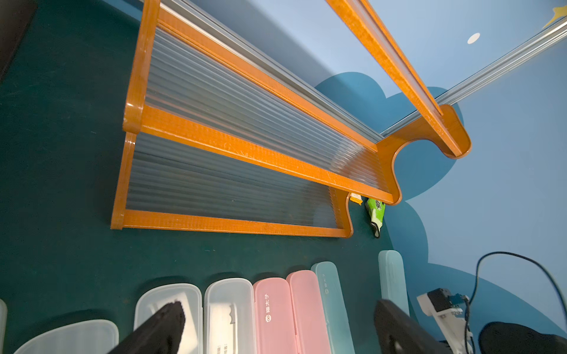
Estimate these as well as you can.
In the wrist camera image, what side-to-side and up-down translation aligns the tool tip with the pink pencil case at x=310, y=323?
=> right 0.053 m, then down 0.284 m
How far in the gripper's pointing direction does the pink pencil case at x=310, y=323 lie beyond the fingertips?
=> 0.155 m
